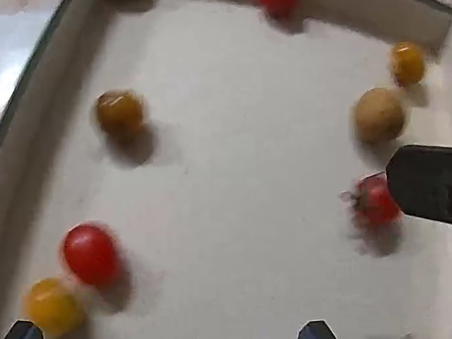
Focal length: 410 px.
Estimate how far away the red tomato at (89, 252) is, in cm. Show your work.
Physical span ≈ 2.4 cm
Edge pixels: (69, 231), (115, 278)
Span in the image = sqrt((115 - 69)^2 + (278 - 231)^2) = 66 px
Distance = focal length * physical span / span in the image = 410 * 2.4 / 66 = 14.9 cm
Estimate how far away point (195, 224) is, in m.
0.164
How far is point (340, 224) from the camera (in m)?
0.163
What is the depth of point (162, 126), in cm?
17.9
